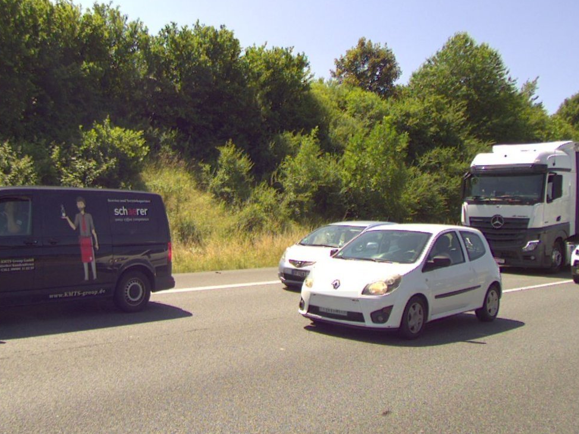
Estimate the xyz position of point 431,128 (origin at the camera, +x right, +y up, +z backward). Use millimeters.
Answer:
(8826, 5510, -40507)

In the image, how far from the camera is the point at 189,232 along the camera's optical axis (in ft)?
70.6

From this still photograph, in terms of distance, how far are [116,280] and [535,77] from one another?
5531 centimetres

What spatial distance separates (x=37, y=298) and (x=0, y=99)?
17994 mm

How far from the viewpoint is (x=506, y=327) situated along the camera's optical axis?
30.4 feet

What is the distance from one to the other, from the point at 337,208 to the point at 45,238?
2377 centimetres

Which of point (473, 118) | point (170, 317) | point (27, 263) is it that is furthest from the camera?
point (473, 118)

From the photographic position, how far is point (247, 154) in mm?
32881

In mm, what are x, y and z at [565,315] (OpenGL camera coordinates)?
(4372, -1549, -10623)

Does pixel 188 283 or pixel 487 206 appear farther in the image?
pixel 487 206

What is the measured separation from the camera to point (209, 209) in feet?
79.9

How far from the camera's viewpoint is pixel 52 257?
7.96m

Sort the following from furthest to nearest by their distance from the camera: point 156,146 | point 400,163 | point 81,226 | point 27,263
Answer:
point 400,163 > point 156,146 > point 81,226 > point 27,263

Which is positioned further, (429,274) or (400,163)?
(400,163)

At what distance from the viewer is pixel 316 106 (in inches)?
1520

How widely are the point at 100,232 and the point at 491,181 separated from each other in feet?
49.6

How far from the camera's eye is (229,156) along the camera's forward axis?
2689 centimetres

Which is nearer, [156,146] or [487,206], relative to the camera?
[487,206]

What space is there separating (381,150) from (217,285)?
18914 mm

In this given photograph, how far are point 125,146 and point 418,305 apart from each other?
16.1 m

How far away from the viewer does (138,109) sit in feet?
94.1

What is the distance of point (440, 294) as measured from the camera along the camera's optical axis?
8503 millimetres

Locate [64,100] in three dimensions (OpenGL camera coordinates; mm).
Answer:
(-9662, 4900, -24301)
